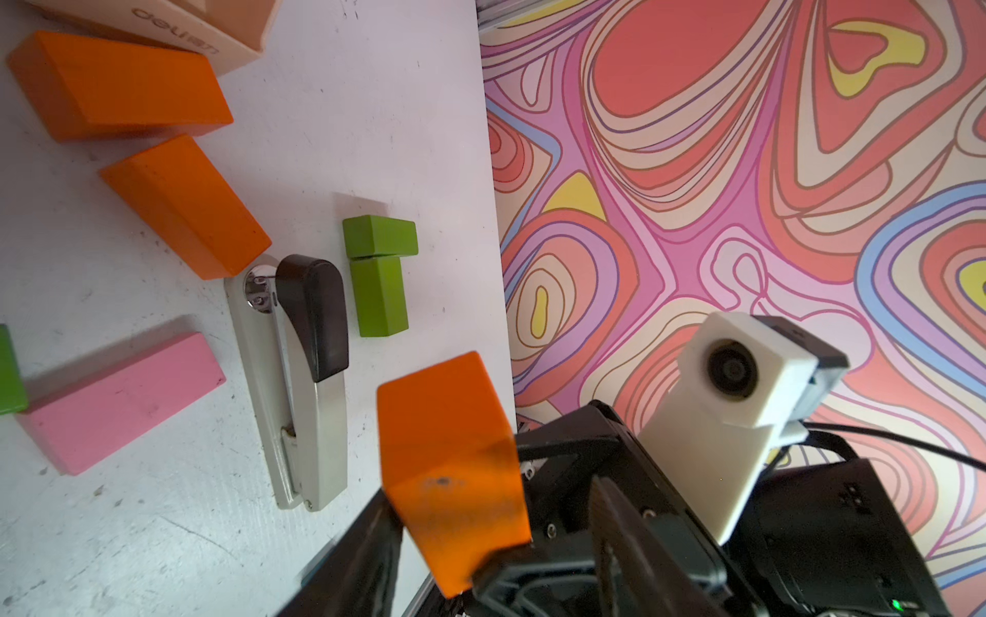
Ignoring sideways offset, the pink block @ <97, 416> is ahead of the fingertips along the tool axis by 4.2cm.
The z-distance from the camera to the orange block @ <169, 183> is 15.3cm.
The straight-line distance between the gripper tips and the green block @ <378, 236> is 22.7cm.
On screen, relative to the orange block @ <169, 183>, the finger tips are lower.
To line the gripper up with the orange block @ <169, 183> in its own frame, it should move 14.5cm left and 6.4cm up.
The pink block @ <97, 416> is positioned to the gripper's left.
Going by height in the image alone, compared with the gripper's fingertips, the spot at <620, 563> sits lower.
